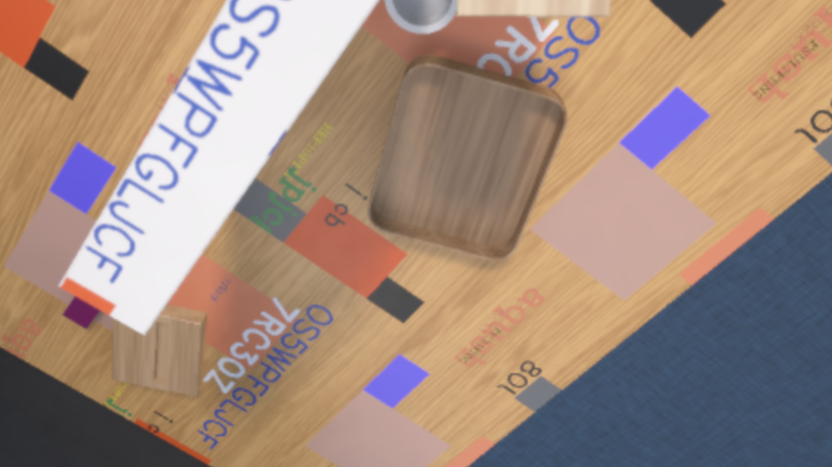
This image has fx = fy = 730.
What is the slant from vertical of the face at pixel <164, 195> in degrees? 90 deg
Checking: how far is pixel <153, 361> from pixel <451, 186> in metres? 0.250 metres
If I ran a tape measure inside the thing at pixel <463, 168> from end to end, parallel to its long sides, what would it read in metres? 0.107 metres
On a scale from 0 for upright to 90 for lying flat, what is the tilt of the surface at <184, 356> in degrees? 90 deg
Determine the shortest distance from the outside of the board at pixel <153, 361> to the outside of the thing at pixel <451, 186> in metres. 0.147 metres
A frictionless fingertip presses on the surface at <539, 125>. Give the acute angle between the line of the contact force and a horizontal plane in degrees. 90 deg
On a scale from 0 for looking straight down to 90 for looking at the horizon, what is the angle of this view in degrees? 30 deg
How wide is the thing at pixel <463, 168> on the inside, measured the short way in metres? 0.092 metres
